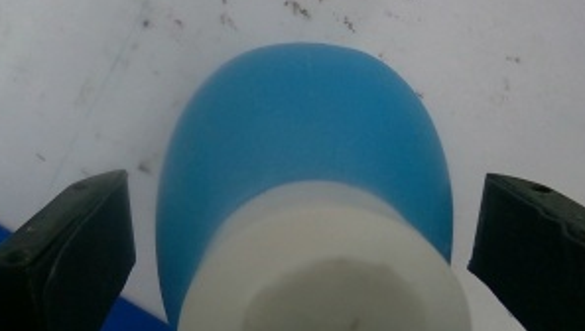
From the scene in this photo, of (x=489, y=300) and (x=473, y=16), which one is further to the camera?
(x=489, y=300)

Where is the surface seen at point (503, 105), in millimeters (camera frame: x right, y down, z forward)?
(111, -32, 235)

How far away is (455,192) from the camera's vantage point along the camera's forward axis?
0.243m

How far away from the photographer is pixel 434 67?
0.229 meters

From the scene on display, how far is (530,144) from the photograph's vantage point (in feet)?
0.789

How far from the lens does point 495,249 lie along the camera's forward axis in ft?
0.315

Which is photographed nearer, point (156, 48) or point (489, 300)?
point (156, 48)

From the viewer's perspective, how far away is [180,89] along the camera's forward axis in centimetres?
22.3

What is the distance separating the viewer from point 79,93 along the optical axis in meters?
0.220

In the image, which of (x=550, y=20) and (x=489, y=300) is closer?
(x=550, y=20)

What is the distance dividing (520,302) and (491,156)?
0.168 meters

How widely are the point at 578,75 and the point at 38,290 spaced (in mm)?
263

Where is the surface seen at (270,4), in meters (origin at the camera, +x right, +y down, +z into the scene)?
(-0.011, -0.082, 0.217)

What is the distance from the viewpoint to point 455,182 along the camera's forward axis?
0.795ft

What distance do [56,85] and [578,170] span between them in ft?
0.943

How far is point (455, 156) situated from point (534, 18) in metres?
0.079

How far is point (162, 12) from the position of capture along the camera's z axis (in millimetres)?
214

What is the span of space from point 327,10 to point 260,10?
1.34 inches

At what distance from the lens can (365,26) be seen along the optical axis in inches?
8.74

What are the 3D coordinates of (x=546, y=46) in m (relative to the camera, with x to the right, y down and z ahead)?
(0.131, -0.062, 0.230)

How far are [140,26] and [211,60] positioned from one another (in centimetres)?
4.0
